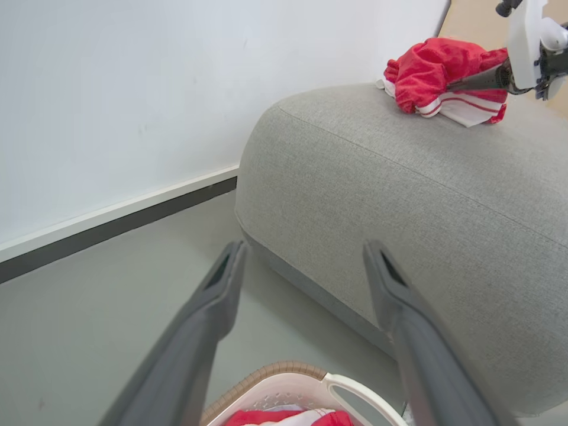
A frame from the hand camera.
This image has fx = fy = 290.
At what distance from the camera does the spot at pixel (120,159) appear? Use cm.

Looks like 53.7 cm.

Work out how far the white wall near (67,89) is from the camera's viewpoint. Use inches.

That's 16.7 in.

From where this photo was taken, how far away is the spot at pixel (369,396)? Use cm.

Around 26.9 cm.

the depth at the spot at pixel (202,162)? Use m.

Estimated at 0.689 m.

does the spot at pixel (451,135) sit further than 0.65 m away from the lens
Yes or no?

No.

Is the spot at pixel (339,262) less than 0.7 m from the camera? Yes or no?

Yes.

